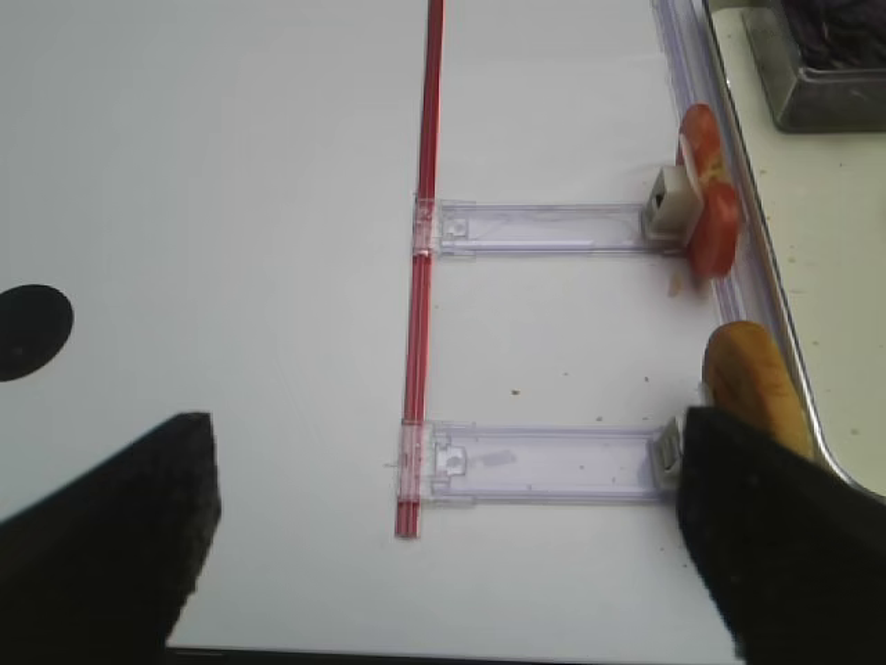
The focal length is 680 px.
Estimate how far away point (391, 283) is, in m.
0.379
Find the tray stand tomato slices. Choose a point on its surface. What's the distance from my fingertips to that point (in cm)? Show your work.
Where the fingertips would meet: pixel (450, 457), depth ≈ 12.1 cm
Tray stand tomato slices: pixel (709, 208), depth ≈ 32.8 cm
Forward = object depth - fingertip depth = 32.8 - 12.1 = 20.7 cm
Right of the fingertips ≈ 12.6 cm
Down from the fingertips ≈ -7.2 cm
Total distance = sqrt(forward^2 + right^2 + down^2) = sqrt(20.7^2 + 12.6^2 + (-7.2)^2) = 25.3 cm
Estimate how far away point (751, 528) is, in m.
0.085
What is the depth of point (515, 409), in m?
0.339
